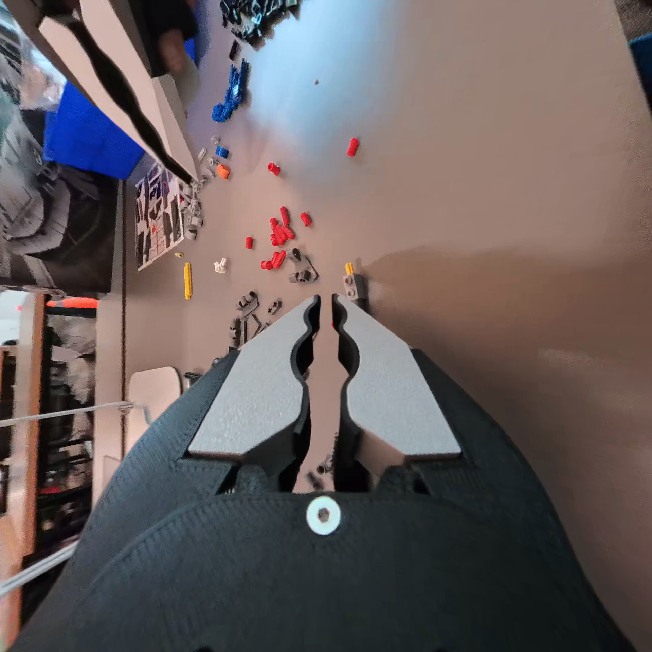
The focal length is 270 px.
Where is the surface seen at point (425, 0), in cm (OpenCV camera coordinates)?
(5.8, -18.8, 15.8)

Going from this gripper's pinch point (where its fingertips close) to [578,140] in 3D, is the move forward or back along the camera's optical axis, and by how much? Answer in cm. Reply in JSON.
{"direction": "back", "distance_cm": 3.8}

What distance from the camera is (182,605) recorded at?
4.0 centimetres

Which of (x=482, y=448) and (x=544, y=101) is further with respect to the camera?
(x=544, y=101)

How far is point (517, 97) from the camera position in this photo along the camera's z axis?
0.420 feet

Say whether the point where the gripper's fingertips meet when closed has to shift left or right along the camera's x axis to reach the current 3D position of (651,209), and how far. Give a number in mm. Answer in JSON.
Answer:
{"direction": "right", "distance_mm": 120}

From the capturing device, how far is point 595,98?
0.111 metres

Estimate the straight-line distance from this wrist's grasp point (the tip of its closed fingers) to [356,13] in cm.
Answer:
20.4

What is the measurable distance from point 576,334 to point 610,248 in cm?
3.5

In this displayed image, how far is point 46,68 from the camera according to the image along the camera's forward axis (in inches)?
14.94

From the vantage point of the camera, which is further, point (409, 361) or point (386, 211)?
point (386, 211)

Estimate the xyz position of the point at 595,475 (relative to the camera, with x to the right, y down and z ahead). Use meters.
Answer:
(0.104, 0.058, 0.106)

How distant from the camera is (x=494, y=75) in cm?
13.4

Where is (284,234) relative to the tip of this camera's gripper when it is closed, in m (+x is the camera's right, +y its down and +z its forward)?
(-0.033, -0.058, 0.067)

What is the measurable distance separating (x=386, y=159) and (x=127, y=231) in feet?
1.622

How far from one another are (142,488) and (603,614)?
0.272 ft

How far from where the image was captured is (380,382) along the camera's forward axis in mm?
82

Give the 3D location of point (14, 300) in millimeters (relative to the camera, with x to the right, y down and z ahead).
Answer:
(-4671, -384, 4101)

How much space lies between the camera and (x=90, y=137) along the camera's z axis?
0.393 m

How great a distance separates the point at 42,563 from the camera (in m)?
0.270

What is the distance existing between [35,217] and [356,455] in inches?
24.93

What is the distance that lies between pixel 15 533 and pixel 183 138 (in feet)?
6.700

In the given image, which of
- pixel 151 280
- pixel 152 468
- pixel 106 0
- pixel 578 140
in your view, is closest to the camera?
pixel 152 468

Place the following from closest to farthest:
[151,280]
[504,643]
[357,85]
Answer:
[504,643]
[357,85]
[151,280]

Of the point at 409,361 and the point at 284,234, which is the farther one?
the point at 284,234

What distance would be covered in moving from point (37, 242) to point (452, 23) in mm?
611

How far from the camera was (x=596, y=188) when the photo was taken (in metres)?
0.110
